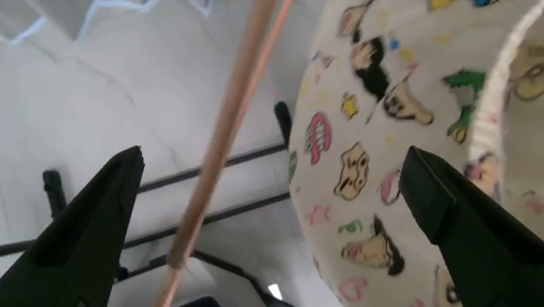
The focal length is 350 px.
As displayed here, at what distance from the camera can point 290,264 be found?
3.419 feet

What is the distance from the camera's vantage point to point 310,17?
3.677ft

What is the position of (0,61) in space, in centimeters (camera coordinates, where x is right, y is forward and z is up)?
(-84.6, 102.2, 28.7)

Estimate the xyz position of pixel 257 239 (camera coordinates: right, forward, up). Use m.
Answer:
(-0.046, 1.042, -0.260)

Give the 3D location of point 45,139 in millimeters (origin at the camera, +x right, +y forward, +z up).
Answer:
(-695, 1013, 44)

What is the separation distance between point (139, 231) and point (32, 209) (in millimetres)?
331

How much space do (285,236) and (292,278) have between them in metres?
0.127

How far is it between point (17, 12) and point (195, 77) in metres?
0.540

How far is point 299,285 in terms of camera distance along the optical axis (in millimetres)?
1036

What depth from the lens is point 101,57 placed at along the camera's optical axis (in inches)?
41.63

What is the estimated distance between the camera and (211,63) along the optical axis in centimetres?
108.8

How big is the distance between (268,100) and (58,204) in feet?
2.292

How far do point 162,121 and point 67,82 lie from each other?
32.3 cm

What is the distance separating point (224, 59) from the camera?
1092mm

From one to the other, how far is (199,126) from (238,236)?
35.5 cm

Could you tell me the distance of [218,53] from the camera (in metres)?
1.093

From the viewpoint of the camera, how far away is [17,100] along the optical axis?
1.017 m

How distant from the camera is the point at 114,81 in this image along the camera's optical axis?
3.460ft
